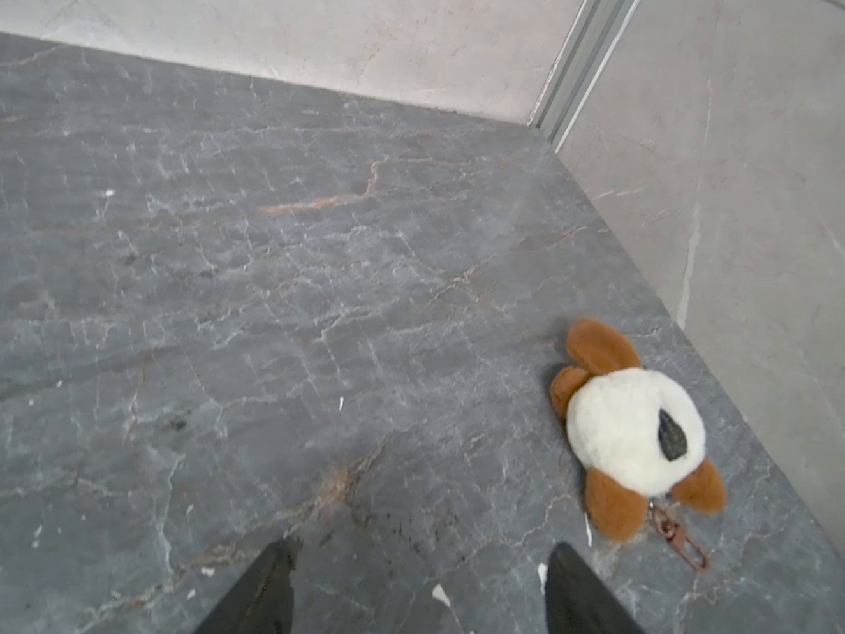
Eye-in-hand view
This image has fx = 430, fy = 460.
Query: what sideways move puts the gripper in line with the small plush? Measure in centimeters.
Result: right by 9.6
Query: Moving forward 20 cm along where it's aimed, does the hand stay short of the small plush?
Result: nope
